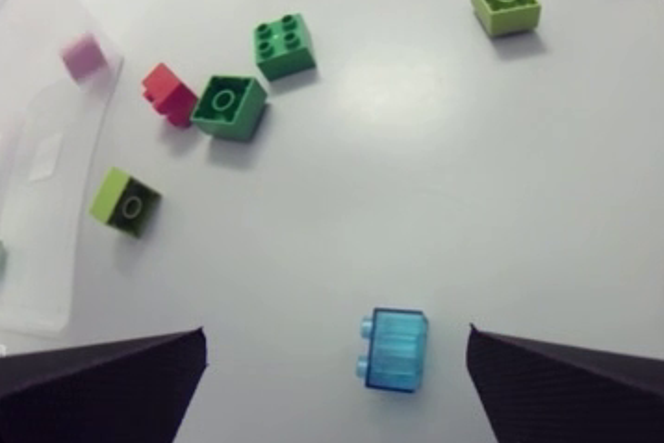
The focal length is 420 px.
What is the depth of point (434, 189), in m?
0.20
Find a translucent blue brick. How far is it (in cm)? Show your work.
Pixel: (394, 354)
Opposite edges: (387, 389), (397, 308)
Size in the image = sqrt((397 - 387)**2 + (389 - 308)**2) = 82 px
True size ~ 3.1 cm
Depth = focal length * true size / size in the image = 420 * 3.1 / 82 = 15.9 cm
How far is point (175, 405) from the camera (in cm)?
8.6
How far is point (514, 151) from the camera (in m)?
0.19
